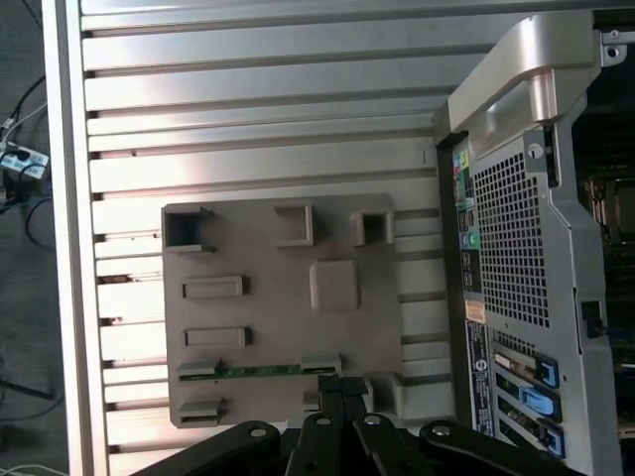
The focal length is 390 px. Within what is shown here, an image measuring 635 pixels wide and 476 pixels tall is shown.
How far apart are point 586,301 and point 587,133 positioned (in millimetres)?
233

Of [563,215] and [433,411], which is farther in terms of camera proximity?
[433,411]

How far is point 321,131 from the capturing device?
377mm

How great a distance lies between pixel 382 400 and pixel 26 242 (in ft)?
4.160

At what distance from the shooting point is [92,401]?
1.196ft

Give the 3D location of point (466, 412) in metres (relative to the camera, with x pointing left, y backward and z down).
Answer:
(-0.138, -0.357, 0.154)

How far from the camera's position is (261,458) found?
0.353 ft

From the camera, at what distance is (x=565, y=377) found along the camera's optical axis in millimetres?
223

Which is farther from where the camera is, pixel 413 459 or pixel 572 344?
pixel 572 344

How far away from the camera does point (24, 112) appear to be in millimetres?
1205

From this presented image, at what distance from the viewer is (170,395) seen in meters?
0.360

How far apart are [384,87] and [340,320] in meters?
0.227

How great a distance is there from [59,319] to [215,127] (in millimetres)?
1111

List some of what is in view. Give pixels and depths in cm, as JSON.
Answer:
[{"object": "grey tray", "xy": [278, 307], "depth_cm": 36.4}]

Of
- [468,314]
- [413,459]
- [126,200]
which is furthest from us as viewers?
[126,200]

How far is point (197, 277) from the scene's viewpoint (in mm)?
362

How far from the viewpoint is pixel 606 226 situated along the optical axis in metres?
0.358

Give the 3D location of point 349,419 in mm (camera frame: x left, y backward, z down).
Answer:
(-11, -129, 58)
